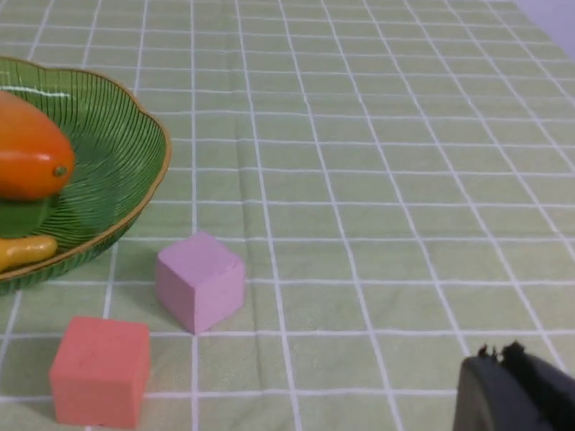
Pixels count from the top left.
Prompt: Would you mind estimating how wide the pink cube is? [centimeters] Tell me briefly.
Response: 5.1 centimeters or so.

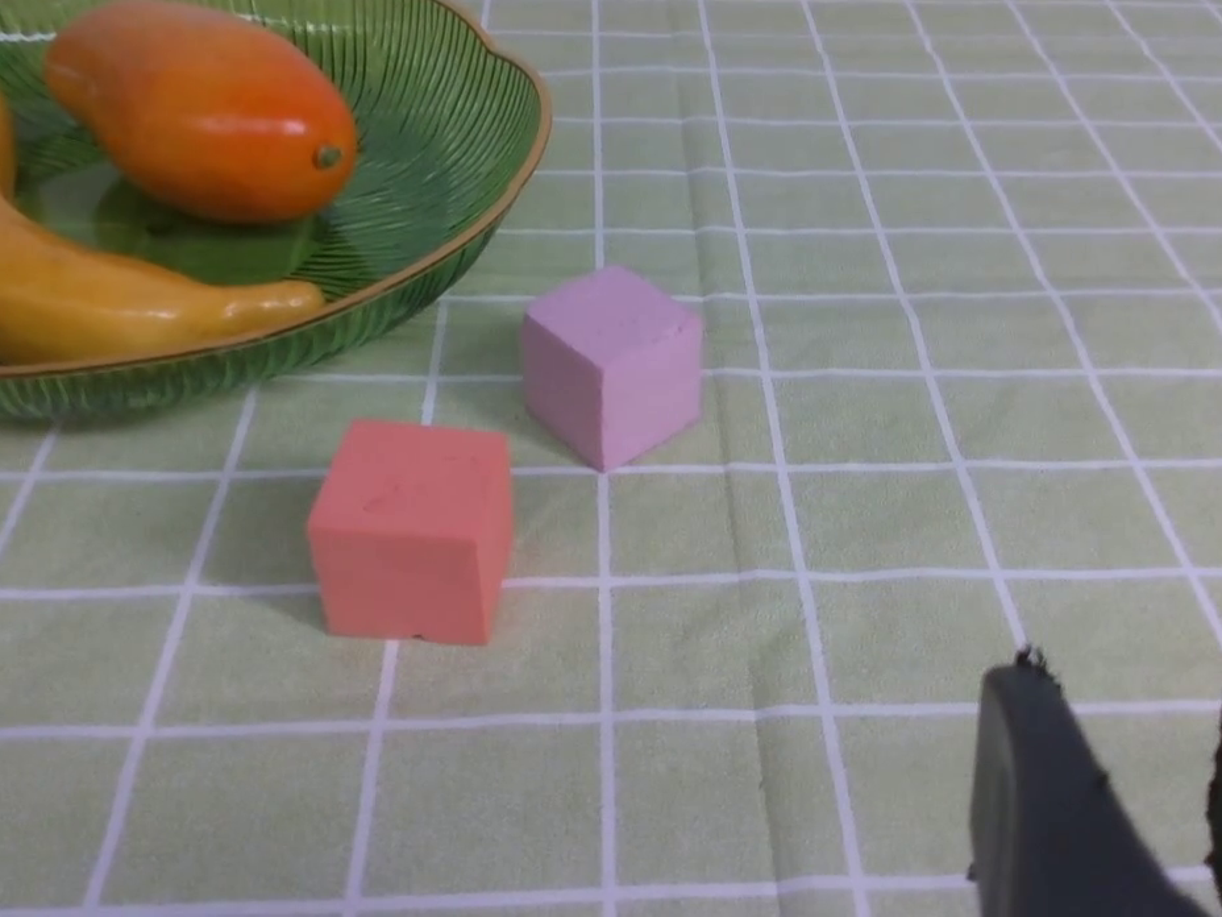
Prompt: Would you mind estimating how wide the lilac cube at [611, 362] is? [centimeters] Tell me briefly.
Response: 5.5 centimeters or so.

